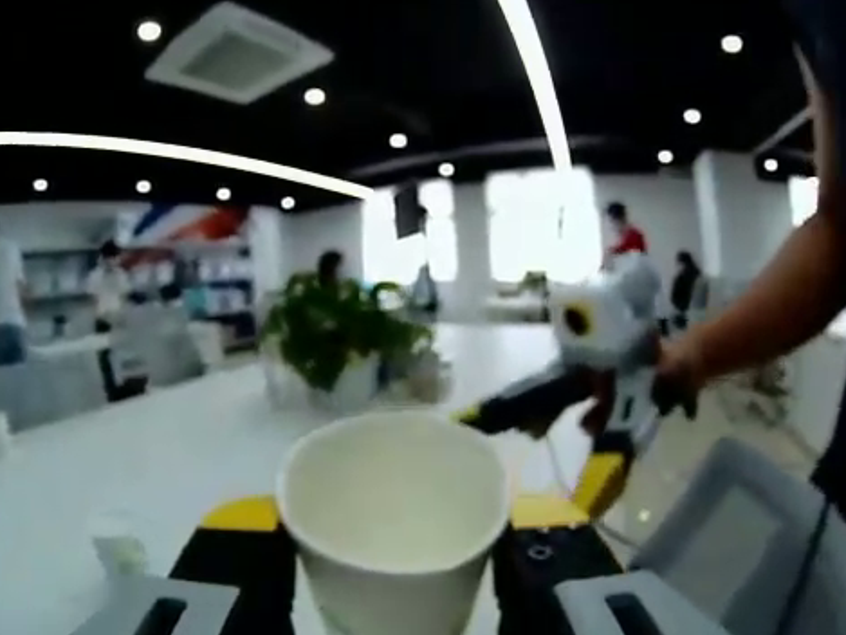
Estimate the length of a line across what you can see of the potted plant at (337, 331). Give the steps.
Physical size: about 27.6 cm
Edges: (296, 371), (387, 283)
Apparent size = sqrt((387 - 296)^2 + (371 - 283)^2) = 127 px
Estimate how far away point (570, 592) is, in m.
0.05
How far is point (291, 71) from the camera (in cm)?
202.8
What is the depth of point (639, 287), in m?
0.24
